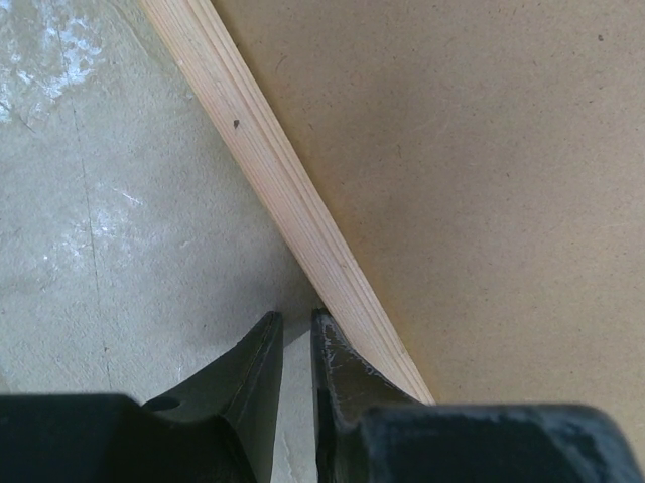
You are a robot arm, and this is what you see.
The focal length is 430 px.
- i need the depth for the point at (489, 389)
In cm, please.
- 17.9 cm
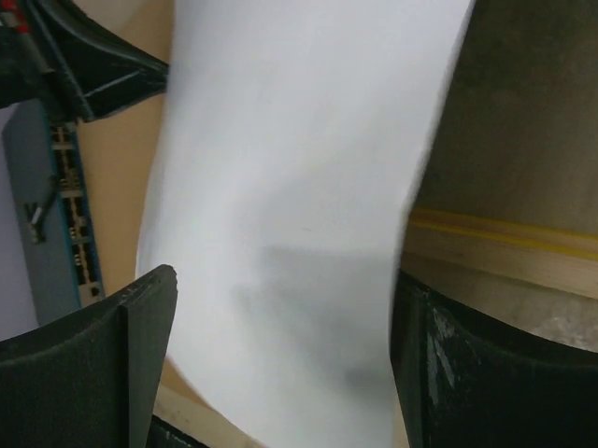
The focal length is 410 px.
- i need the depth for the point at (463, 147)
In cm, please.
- 19.6 cm
